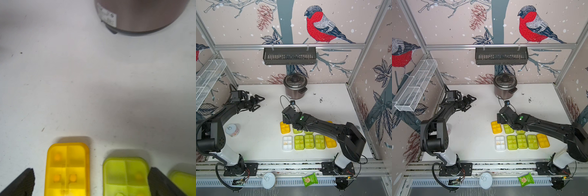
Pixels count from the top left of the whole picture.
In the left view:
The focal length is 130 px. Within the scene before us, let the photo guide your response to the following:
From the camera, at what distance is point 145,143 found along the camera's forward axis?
0.709ft

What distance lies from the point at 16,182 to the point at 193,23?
14.96 inches

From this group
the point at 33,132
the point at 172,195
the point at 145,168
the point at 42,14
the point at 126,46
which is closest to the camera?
the point at 172,195

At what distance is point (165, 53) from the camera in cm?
26.6

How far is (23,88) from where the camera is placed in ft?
0.891

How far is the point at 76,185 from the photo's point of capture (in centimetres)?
18.7

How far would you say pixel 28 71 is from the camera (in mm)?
284

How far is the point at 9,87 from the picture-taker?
27.7 centimetres

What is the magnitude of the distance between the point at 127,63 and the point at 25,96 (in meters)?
0.227

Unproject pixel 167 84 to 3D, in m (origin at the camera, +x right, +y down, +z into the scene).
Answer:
(0.128, -0.023, 0.245)

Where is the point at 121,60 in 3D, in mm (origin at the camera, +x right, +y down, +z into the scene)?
(49, -74, 271)

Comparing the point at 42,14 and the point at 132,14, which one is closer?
the point at 132,14

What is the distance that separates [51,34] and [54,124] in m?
0.209

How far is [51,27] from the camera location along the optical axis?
12.59 inches

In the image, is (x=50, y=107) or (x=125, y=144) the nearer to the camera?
(x=125, y=144)

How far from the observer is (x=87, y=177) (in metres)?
0.199

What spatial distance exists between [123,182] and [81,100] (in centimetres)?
14.6
